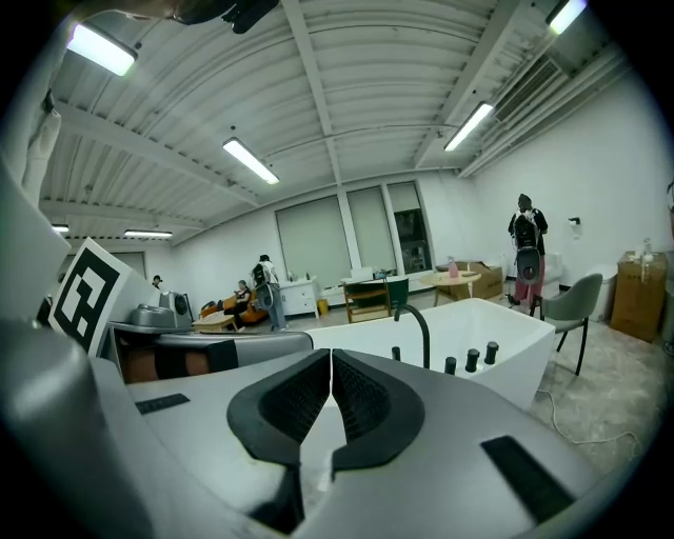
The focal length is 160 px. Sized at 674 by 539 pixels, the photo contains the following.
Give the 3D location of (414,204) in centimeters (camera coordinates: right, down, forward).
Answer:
(174.7, -150.0, 321.9)

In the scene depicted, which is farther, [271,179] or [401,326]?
[271,179]

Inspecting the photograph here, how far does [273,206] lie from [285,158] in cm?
140.6

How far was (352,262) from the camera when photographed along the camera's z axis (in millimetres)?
3319

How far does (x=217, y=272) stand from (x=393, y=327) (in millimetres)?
4261

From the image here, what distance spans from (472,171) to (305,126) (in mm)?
3404

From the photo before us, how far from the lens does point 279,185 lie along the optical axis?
2.898 metres

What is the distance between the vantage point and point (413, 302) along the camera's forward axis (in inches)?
110.05

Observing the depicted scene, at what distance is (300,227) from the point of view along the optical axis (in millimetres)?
3416

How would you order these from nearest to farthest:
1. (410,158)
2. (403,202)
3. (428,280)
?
(428,280) → (410,158) → (403,202)

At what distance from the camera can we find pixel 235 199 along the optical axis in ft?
9.344

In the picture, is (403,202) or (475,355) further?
(403,202)

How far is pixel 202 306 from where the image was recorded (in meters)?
3.679

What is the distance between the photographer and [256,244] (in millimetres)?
3431

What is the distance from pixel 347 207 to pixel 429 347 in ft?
10.520

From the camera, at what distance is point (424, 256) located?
10.903 ft

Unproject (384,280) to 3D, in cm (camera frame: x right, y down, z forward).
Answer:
(74.3, 13.5, 238.1)

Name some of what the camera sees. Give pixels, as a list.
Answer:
- tub (495,342)
